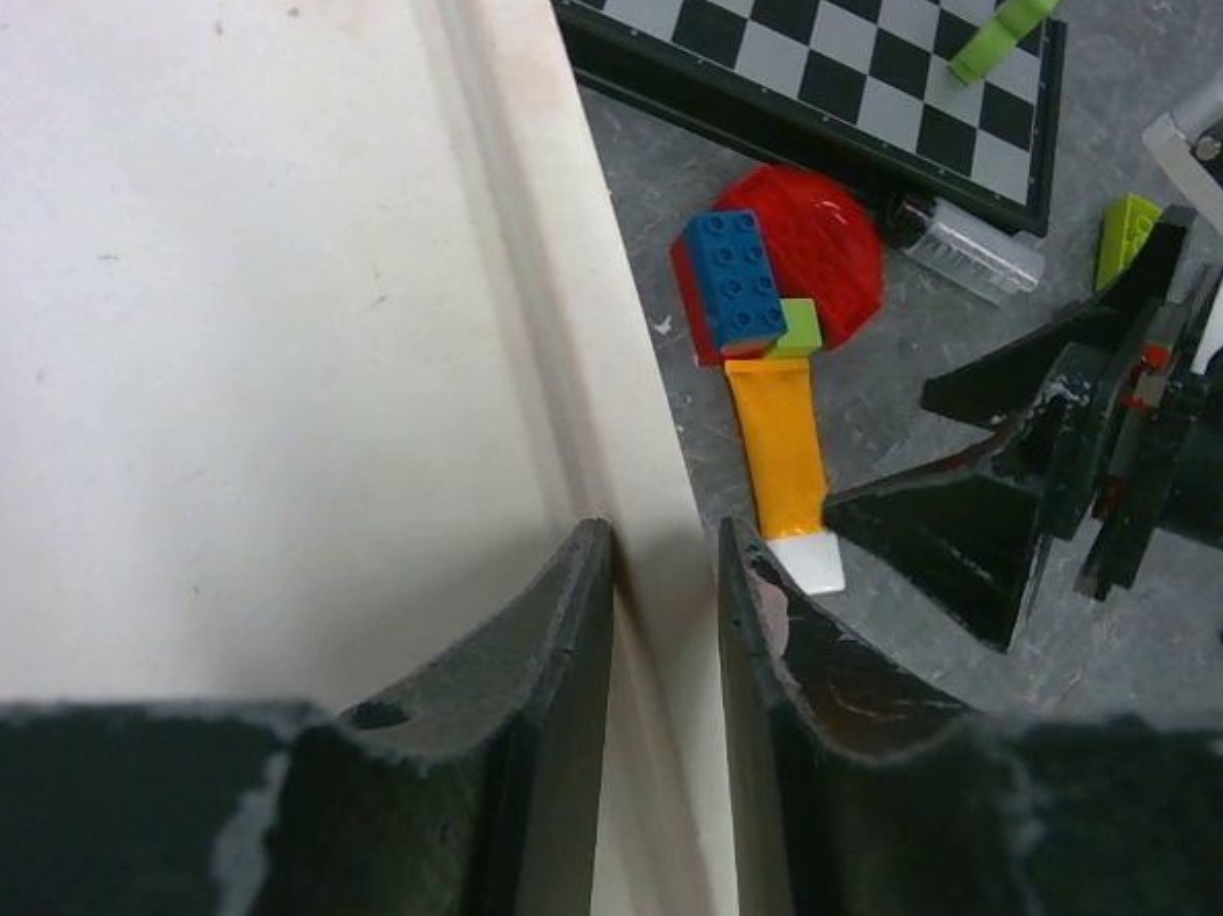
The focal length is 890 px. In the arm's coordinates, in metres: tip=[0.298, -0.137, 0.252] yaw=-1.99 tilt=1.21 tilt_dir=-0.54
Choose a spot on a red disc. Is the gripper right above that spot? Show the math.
Red disc: pixel (818, 270)
Where the gripper would land: (650, 543)
Gap right in the image ≈ 0.149 m
Gap up in the image ≈ 0.182 m
Image right, in the arm's axes = (cos(yaw), sin(yaw)) = (cos(-1.99), sin(-1.99)) = (-0.407, -0.913)
Image up, in the arm's axes = (-sin(yaw), cos(yaw)) = (0.913, -0.407)
Move = gap right × image right + gap up × image up = 0.149 × (-0.407, -0.913) + 0.182 × (0.913, -0.407) = (0.106, -0.210) m
Target = tip + move = (0.298, -0.137) + (0.106, -0.210) = (0.404, -0.347) m
Distance to move = √(0.106² + (-0.210)²) = 0.235 m
Lined up (within 0.02 m)? 0.235 ≥ 0.02, so no
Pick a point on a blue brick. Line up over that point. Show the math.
Blue brick: pixel (738, 276)
Where the gripper would land: (650, 543)
Gap right in the image ≈ 0.099 m
Gap up in the image ≈ 0.164 m
Image right, in the arm's axes = (cos(yaw), sin(yaw)) = (cos(-1.99), sin(-1.99)) = (-0.407, -0.913)
Image up, in the arm's axes = (-sin(yaw), cos(yaw)) = (0.913, -0.407)
Move = gap right × image right + gap up × image up = 0.099 × (-0.407, -0.913) + 0.164 × (0.913, -0.407) = (0.109, -0.157) m
Target = tip + move = (0.298, -0.137) + (0.109, -0.157) = (0.407, -0.294) m
Distance to move = √(0.109² + (-0.157)²) = 0.191 m
Already lined up (within 0.02 m)? 0.191 ≥ 0.02, so no
